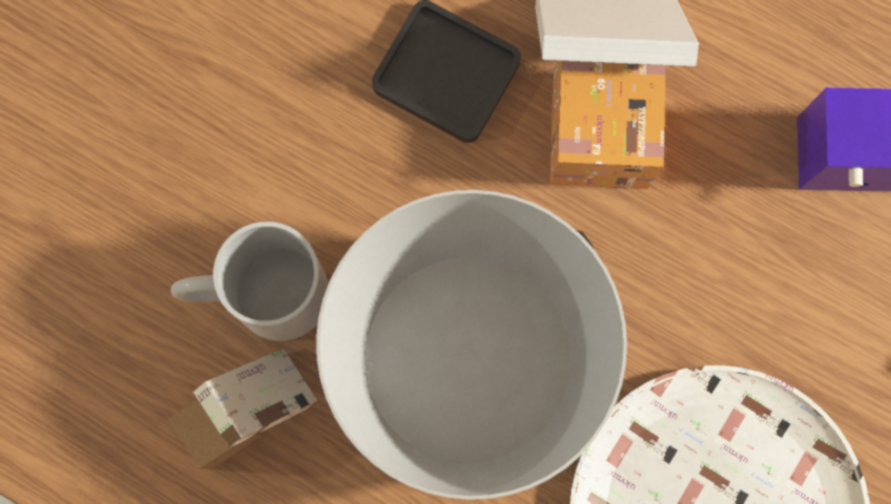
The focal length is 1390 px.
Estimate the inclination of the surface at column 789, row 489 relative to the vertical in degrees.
90
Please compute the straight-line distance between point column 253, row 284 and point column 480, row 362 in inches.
7.1
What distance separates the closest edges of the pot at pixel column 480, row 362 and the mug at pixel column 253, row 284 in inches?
0.6
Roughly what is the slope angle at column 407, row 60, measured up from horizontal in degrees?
0
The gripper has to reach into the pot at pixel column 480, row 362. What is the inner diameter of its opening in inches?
7.9
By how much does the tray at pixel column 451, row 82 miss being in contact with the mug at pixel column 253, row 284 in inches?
5.3
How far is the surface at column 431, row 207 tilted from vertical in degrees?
9
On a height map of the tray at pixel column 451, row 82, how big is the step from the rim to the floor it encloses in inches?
0.3
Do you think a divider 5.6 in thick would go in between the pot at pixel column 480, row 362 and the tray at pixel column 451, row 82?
no
